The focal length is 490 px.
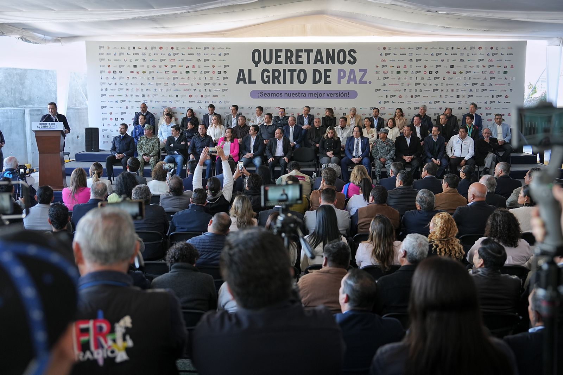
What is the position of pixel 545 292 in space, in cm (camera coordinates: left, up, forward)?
(-76, -30, 141)

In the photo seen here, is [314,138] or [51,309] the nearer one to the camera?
[51,309]

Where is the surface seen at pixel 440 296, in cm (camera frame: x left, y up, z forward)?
(-47, -32, 145)

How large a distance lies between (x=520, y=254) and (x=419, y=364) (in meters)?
2.70

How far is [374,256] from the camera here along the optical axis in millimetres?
3680

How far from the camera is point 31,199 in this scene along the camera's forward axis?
5898 mm

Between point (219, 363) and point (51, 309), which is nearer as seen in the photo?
point (51, 309)

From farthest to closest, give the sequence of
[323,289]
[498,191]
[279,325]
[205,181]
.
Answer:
[205,181]
[498,191]
[323,289]
[279,325]

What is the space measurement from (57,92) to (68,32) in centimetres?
330

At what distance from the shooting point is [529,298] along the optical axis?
2.33 metres

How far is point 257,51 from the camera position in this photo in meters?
11.3

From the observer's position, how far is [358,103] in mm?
11406

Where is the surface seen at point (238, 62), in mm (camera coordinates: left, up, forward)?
(999, 2906, 11391)

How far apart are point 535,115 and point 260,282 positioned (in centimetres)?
108

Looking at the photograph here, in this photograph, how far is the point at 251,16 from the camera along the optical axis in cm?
997

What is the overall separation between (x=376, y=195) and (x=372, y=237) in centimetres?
117

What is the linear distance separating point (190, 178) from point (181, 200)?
1.82 m

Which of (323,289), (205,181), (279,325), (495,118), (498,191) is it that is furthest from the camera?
(495,118)

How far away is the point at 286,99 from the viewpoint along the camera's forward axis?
11422mm

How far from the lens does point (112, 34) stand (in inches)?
442

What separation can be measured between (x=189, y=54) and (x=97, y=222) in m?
10.4

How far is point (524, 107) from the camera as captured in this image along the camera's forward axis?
67.2 inches
